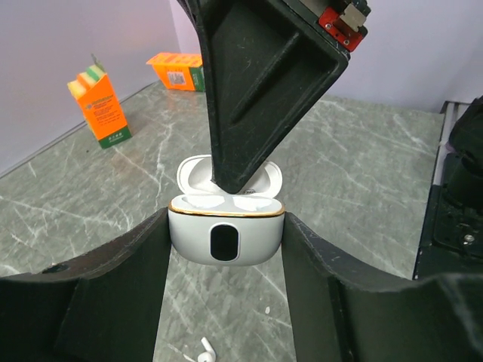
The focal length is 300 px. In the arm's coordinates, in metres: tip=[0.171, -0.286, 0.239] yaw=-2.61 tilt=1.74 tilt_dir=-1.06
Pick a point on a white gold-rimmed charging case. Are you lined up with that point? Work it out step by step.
White gold-rimmed charging case: pixel (219, 228)
Spot straight below the gripper: (228, 217)
Offset right in the image ≈ -0.002 m
Offset up in the image ≈ -0.017 m
Image right, in the arm's axes = (cos(yaw), sin(yaw)) = (cos(-2.61), sin(-2.61)) = (-0.862, -0.507)
Image up, in the arm's axes = (-sin(yaw), cos(yaw)) = (0.507, -0.862)
Move = offset right × image right + offset up × image up = -0.002 × (-0.862, -0.507) + (-0.017) × (0.507, -0.862) = (-0.007, 0.016) m
New position = tip + move = (0.171, -0.286) + (-0.007, 0.016) = (0.164, -0.270) m
Distance to move = √((-0.007)² + 0.016²) = 0.017 m
Lined up (within 0.02 m)? 0.017 < 0.02, so yes
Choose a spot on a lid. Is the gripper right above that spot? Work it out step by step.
Lid: pixel (195, 170)
Spot straight below the gripper: (228, 217)
Offset right in the image ≈ -0.017 m
Offset up in the image ≈ 0.019 m
Image right, in the arm's axes = (cos(yaw), sin(yaw)) = (cos(-2.61), sin(-2.61)) = (-0.862, -0.507)
Image up, in the arm's axes = (-sin(yaw), cos(yaw)) = (0.507, -0.862)
Move = offset right × image right + offset up × image up = -0.017 × (-0.862, -0.507) + 0.019 × (0.507, -0.862) = (0.024, -0.008) m
New position = tip + move = (0.171, -0.286) + (0.024, -0.008) = (0.195, -0.294) m
Distance to move = √(0.024² + (-0.008)²) = 0.025 m
Lined up (within 0.02 m)? 0.025 ≥ 0.02, so no
